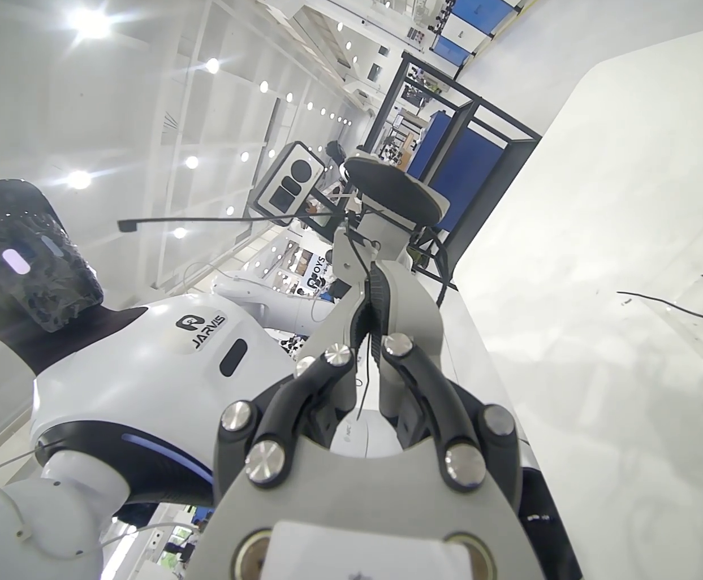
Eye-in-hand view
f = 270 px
Would point [552, 190] be farther from the viewpoint than point [464, 44]?
no
Which is the more faraway one, point [591, 268] or point [90, 69]?
point [90, 69]
Compute the norm of the vector from point [195, 119] to point [591, 268].
5.15 m
Point [302, 66] closer than 2 m to the lens?
no
I'd like to know how much farther point [195, 119] is than point [102, 386] from where the camera is.
3.61 m
What's the spatial distance between point [90, 69] and point [302, 66]?
4.26 m
